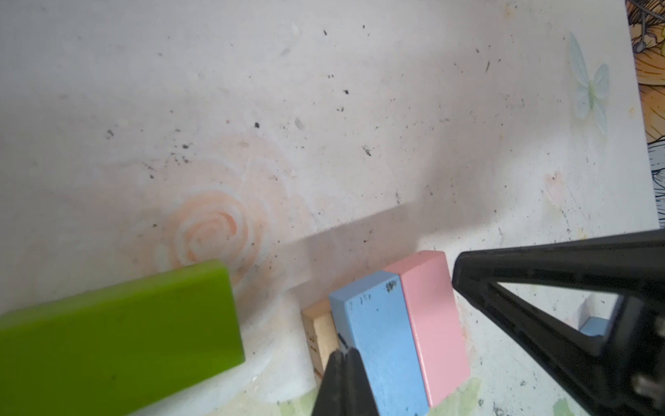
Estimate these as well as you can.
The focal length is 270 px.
Q1. Compute the depth of the surface at (x=652, y=147) in camera coordinates.
[a] 238 millimeters
[b] 427 millimeters
A1. [b]

Q2. Kindly provide the distance between the surface at (x=330, y=166) and the surface at (x=145, y=303).
[a] 129 millimeters
[b] 90 millimeters
A2. [b]

Q3. camera to the surface at (x=36, y=368) distance pls
[a] 33 millimeters
[b] 67 millimeters
A3. [b]

Q4. I want to know how far the surface at (x=598, y=1) is from the surface at (x=36, y=368).
[a] 296 millimeters
[b] 528 millimeters
A4. [b]

Q5. Less than 90 millimeters between the lens and the surface at (x=345, y=47)?
[a] Yes
[b] No
A5. [b]

Q6. Camera distance of the surface at (x=439, y=233)?
[a] 263 millimeters
[b] 410 millimeters
[c] 169 millimeters
[d] 639 millimeters
A6. [c]

Q7. How far away does the surface at (x=145, y=303) sit from the point where this was shot?
[a] 54 millimeters
[b] 77 millimeters
A7. [b]

